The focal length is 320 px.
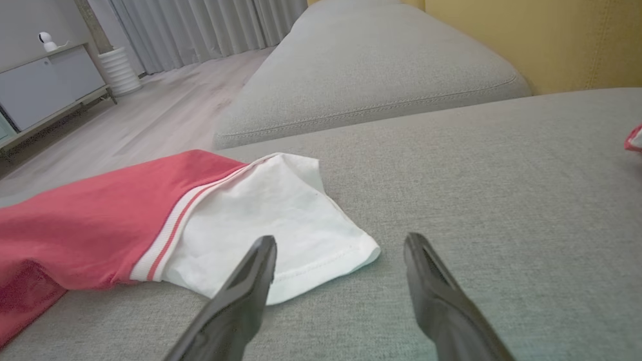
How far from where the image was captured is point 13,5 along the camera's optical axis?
2.343 meters

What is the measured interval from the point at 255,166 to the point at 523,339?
0.183m

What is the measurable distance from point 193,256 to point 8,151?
9.200ft

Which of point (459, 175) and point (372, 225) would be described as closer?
point (372, 225)

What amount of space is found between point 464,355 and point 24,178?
2.323 metres

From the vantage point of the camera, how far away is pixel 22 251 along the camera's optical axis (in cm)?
19.4

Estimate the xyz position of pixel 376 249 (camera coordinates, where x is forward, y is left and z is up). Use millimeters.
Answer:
(167, -30, -37)

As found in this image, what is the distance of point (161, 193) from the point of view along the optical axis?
0.721 feet

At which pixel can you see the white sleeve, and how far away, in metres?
(270,219), 0.204 metres

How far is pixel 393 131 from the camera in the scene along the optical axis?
322mm

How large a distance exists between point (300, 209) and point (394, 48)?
56.7 cm

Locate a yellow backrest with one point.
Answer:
(566, 19)

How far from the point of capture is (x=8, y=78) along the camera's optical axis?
1936 millimetres

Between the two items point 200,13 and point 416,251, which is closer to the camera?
point 416,251

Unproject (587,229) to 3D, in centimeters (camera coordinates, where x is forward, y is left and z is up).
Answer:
(16.0, -14.4, -2.6)

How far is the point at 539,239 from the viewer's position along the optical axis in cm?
16.2

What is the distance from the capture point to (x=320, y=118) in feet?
1.731

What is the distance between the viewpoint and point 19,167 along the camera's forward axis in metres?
1.929

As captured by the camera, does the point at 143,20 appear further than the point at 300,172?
Yes
